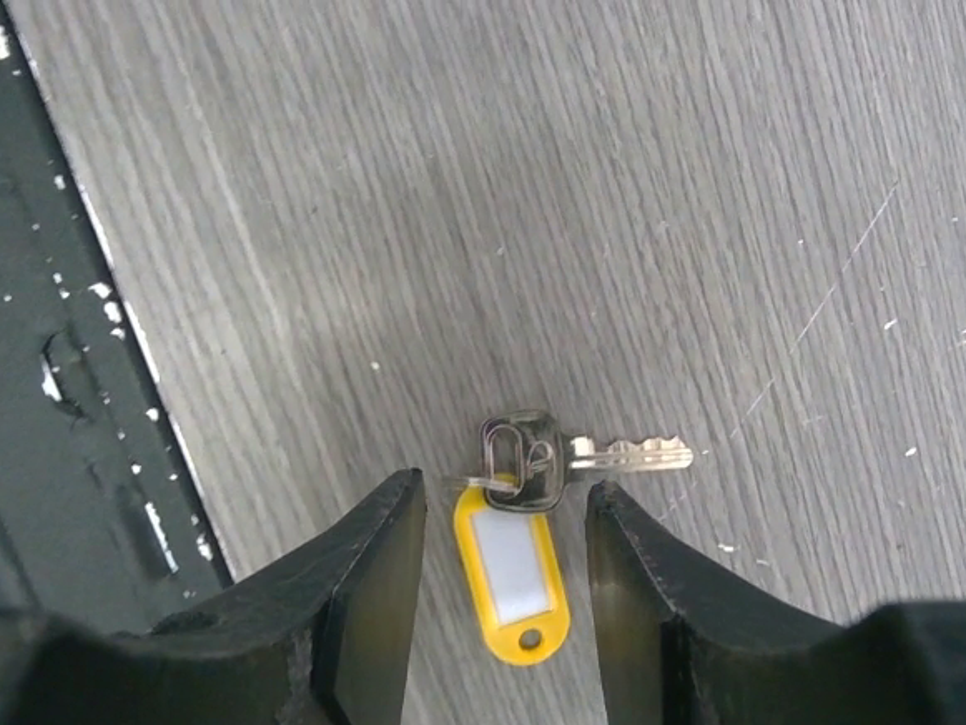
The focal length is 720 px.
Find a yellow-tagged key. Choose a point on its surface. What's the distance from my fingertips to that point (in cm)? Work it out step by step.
Where the fingertips would meet: pixel (502, 495), depth ≈ 14.9 cm
Yellow-tagged key: pixel (502, 539), depth ≈ 17.3 cm
Forward = object depth − fingertip depth = 17.3 − 14.9 = 2.4 cm
Right of the fingertips ≈ 0.0 cm
Down from the fingertips ≈ 1.4 cm
Straight-line distance = √(forward² + right² + down²) = √(2.4² + 0.0² + 1.4²) = 2.8 cm
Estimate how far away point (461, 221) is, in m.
0.165
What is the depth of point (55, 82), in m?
0.148
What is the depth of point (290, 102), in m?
0.156
